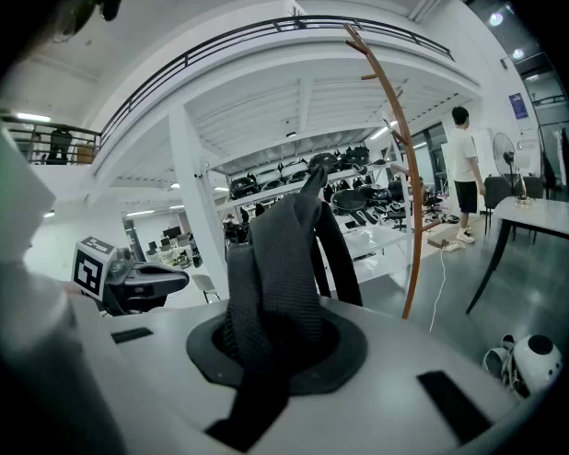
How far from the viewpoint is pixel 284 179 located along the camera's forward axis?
1.397 m

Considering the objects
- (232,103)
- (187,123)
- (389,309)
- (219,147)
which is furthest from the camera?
(219,147)

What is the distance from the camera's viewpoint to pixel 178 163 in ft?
3.684

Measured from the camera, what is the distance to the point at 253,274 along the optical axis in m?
0.083

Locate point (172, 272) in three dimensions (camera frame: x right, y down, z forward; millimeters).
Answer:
(-202, 82, 206)

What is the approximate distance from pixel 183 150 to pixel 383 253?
295.7cm

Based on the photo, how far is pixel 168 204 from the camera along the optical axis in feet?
14.395

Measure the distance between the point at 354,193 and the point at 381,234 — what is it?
70.6 centimetres

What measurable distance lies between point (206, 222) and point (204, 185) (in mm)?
393

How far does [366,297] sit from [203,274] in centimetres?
182.1

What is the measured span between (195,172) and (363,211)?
167.3cm

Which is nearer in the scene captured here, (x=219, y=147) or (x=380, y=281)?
(x=380, y=281)

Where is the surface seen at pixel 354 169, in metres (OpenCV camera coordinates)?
(0.658, -0.551, 1.173)

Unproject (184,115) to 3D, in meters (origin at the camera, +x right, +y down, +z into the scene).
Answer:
(-1.052, -1.167, 1.019)

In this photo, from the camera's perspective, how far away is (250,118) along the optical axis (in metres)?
2.113

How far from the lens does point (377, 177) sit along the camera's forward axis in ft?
5.339

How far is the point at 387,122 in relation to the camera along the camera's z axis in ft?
3.410

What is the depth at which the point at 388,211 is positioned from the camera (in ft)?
3.959

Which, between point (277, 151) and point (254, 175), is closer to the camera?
point (277, 151)

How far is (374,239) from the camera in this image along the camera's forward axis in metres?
1.482

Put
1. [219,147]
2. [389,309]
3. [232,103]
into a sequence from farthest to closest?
[219,147]
[232,103]
[389,309]

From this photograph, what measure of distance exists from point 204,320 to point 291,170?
1350 mm

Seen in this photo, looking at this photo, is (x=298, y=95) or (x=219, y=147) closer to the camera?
(x=298, y=95)
